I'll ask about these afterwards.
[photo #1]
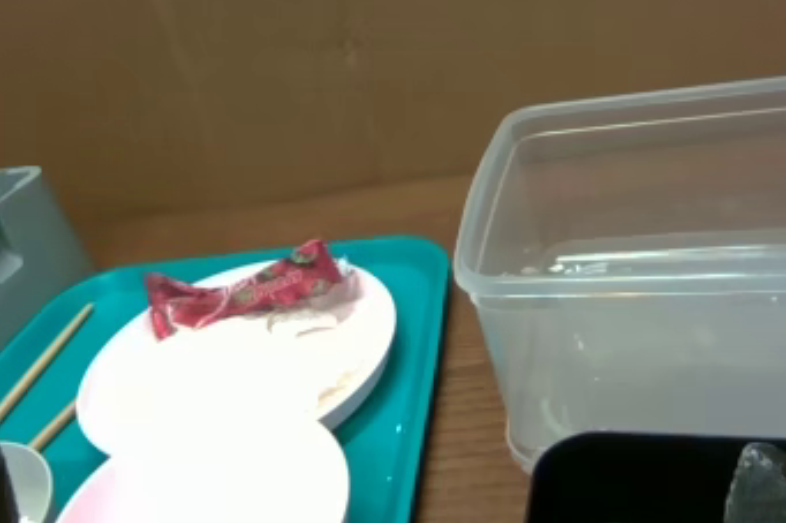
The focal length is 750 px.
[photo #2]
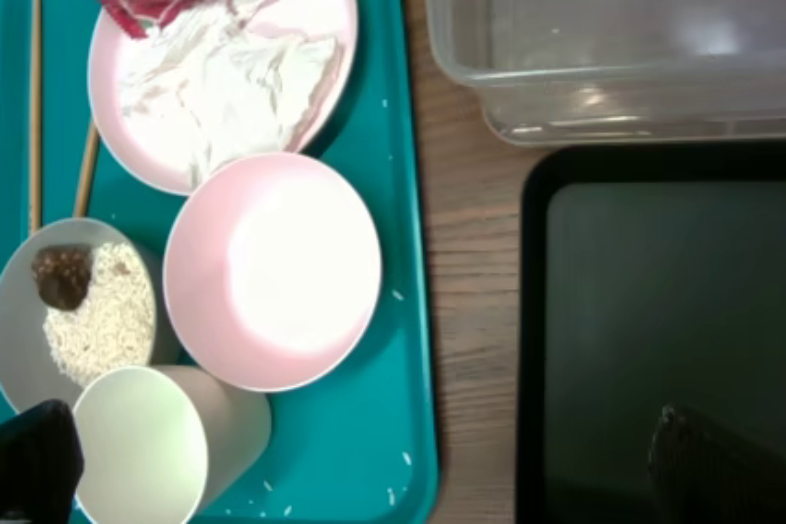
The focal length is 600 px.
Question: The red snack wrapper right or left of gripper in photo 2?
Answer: left

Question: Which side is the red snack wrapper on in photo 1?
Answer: left

